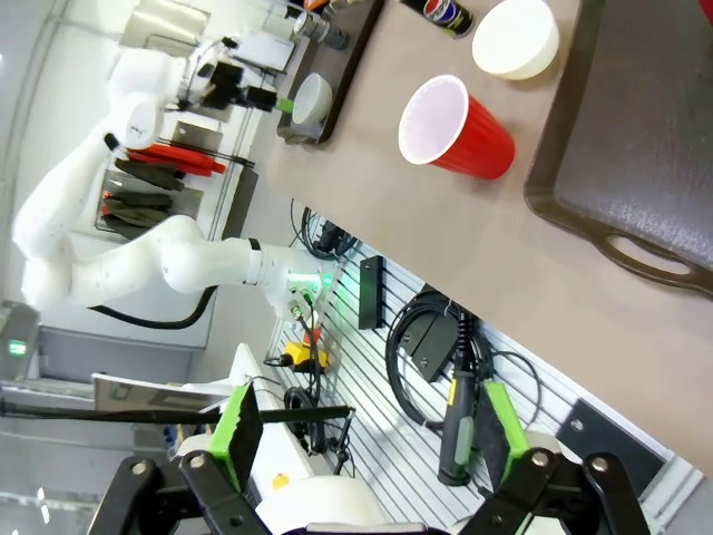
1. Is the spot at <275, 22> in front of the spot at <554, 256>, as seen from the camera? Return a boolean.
False
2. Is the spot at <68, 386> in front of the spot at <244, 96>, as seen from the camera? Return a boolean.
False
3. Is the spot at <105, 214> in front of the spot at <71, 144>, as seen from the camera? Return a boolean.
False
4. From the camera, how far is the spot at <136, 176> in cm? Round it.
336
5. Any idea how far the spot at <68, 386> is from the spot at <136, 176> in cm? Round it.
233
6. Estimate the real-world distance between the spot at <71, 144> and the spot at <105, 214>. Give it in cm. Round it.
79
